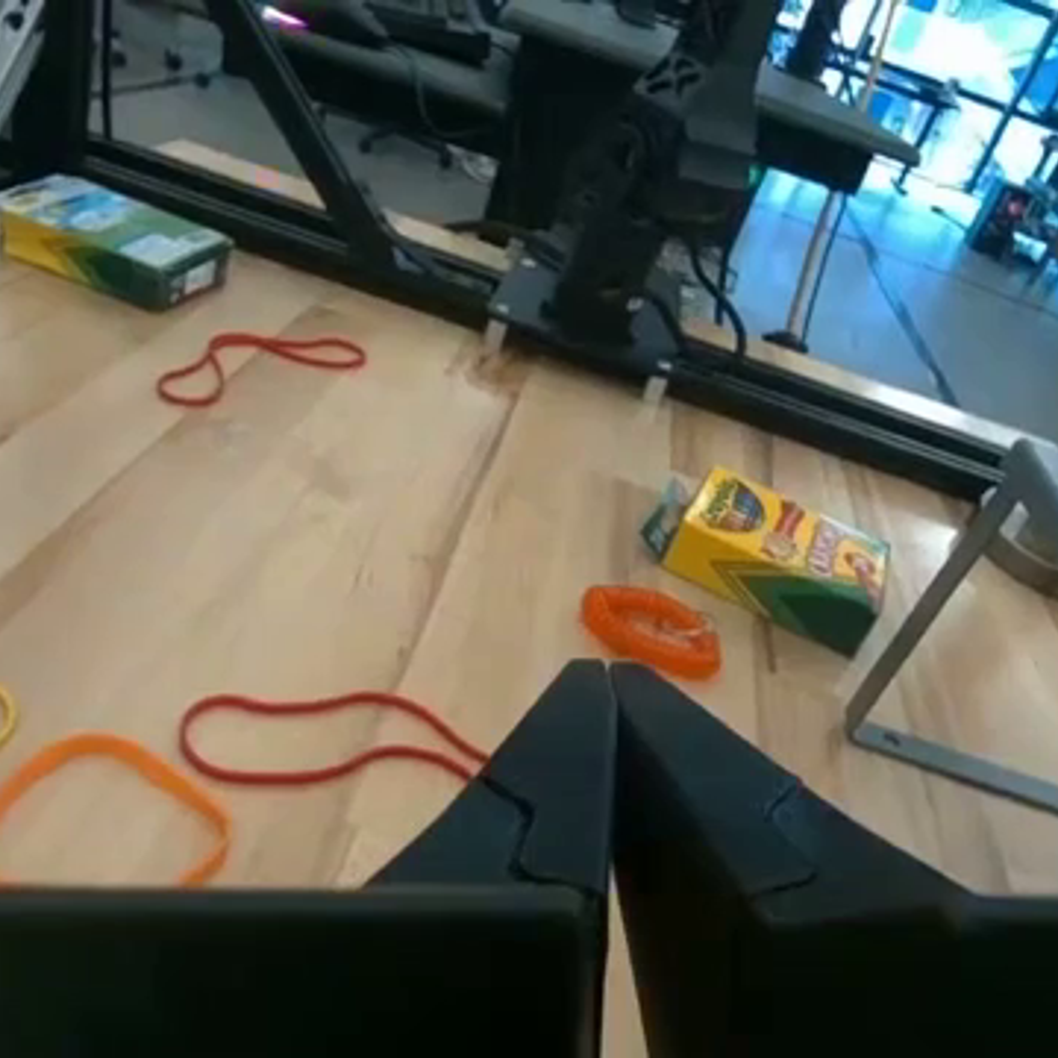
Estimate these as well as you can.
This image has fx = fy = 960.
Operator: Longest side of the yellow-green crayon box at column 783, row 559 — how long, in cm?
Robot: 11.2
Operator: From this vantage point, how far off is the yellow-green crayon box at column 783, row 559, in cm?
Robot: 43.3
